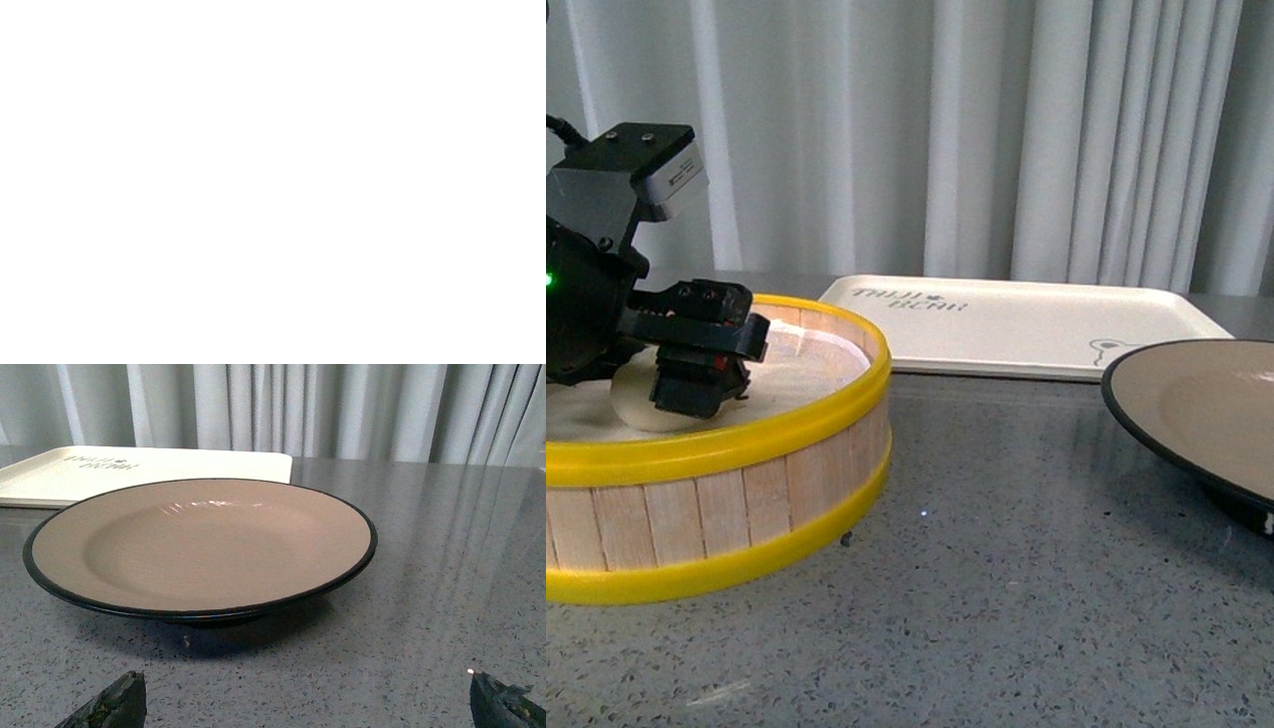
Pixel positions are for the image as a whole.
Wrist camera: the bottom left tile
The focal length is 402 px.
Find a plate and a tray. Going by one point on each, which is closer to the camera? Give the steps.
Plate: pixel (201, 544), depth ≈ 31.8 cm
Tray: pixel (96, 468), depth ≈ 59.3 cm
Comparison: 31.8 < 59.3
Closer to the camera: plate
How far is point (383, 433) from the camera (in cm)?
70.8
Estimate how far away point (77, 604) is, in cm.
18.7
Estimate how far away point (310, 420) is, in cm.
67.5
